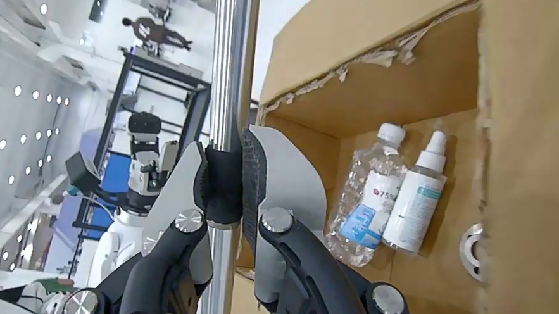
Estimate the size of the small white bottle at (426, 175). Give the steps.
Actual span ≈ 13.2 cm
Endpoints: (398, 248), (443, 133)
Span in pixels = √((443 - 398)² + (248 - 133)²) = 123 px
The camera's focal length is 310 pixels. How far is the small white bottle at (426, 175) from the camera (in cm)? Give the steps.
Depth = focal length · actual span / span in pixels = 310 · 13.2 / 123 = 33.3 cm
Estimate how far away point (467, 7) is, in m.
0.191
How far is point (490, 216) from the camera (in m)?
0.156
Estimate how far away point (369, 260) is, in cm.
35.6
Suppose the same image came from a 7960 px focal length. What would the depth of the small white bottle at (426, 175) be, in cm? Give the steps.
Depth = focal length · actual span / span in pixels = 7960 · 13.2 / 123 = 854.2 cm
